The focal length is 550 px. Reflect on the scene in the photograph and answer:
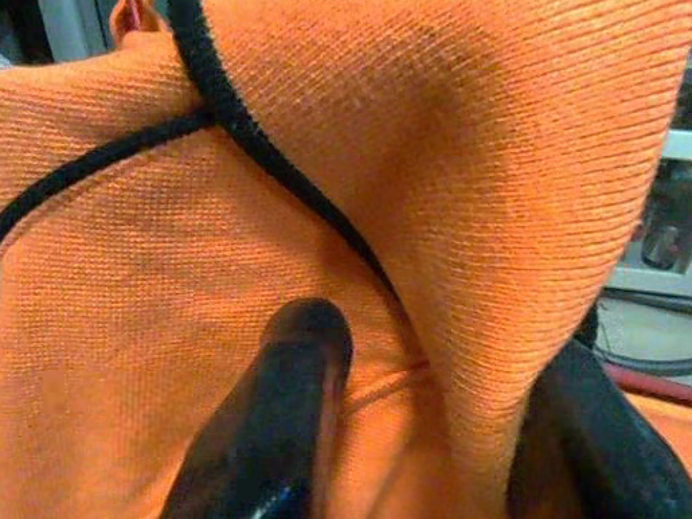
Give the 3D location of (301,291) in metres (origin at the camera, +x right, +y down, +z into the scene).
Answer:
(-0.008, 0.006, 0.101)

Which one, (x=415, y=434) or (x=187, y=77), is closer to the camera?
(x=187, y=77)

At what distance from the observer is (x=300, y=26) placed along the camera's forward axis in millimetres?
66

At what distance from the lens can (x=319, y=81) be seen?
0.070 metres

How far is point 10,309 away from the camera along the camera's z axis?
97mm

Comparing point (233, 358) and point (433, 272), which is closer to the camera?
point (433, 272)

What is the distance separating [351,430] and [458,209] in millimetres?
57

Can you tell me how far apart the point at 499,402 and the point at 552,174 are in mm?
29

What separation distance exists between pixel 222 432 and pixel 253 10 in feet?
0.169

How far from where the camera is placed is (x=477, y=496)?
83 millimetres

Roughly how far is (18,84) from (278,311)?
0.054 meters

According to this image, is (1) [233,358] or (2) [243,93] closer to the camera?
(2) [243,93]

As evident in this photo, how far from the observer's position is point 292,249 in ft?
0.322

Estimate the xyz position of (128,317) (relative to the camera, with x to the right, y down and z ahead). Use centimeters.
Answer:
(-4.0, 1.1, 10.0)

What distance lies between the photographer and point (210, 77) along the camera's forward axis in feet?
0.239

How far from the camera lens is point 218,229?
0.095 metres

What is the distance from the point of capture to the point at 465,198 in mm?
65

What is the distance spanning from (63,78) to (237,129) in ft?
0.095

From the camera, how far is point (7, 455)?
4.16 inches

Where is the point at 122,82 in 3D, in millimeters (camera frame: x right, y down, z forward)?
(-33, -26, 81)
